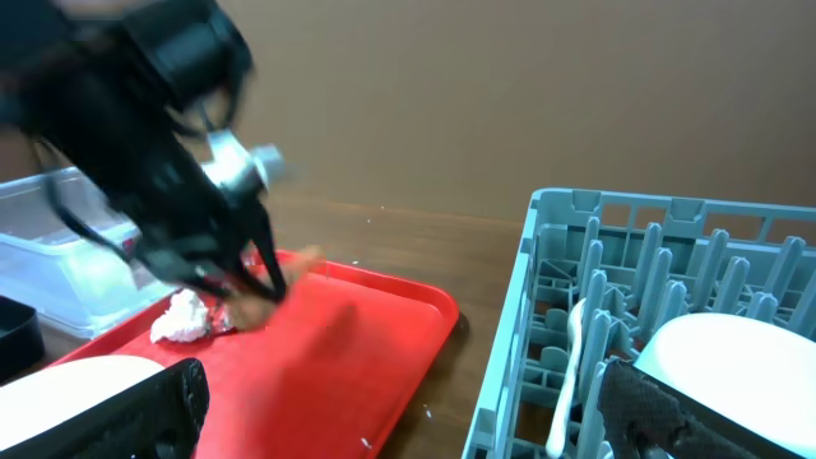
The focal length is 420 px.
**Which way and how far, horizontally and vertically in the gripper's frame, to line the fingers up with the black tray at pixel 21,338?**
Move the gripper 34.3cm to the left and 17.0cm down.

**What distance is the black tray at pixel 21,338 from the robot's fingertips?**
Looks like 44.0cm.

